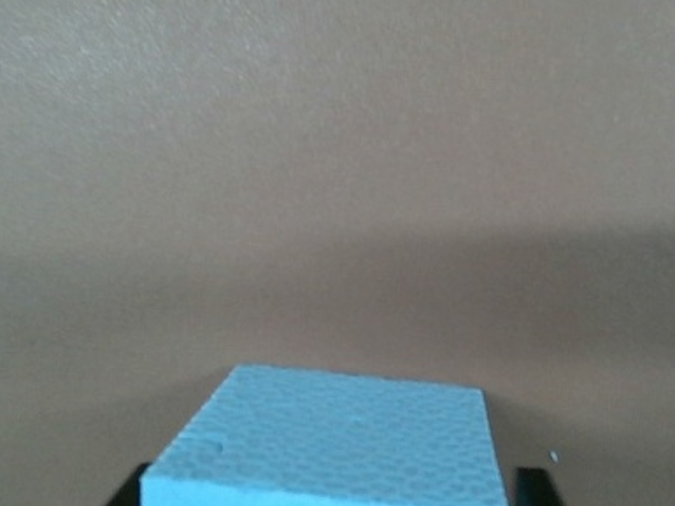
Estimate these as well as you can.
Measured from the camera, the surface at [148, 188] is 0.167 m away.
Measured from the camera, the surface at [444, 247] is 0.161 m away.
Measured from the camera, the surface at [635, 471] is 0.163 m away.
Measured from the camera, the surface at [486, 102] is 0.155 m away.
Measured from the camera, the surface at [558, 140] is 0.154 m away.
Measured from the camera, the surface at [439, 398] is 0.157 m away.
